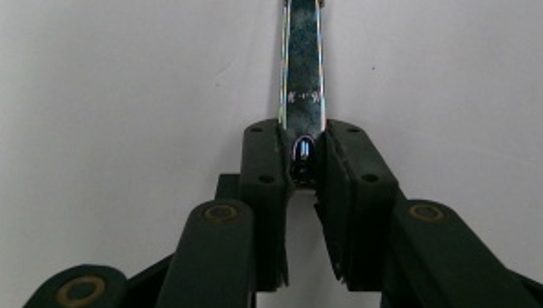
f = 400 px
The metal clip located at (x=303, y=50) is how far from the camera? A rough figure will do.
Somewhere near 10cm.
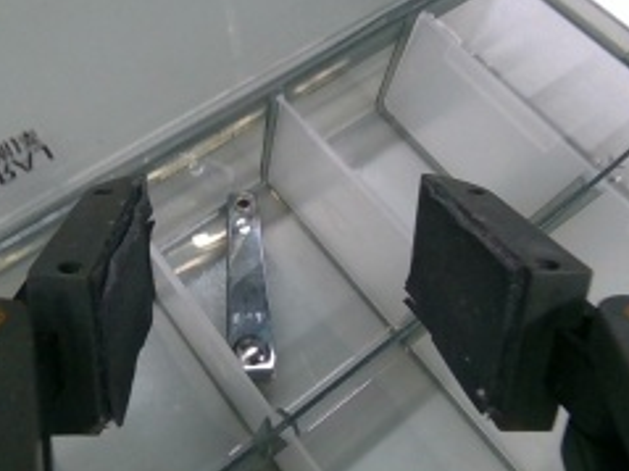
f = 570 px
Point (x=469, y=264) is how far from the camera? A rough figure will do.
Somewhere near 9cm.
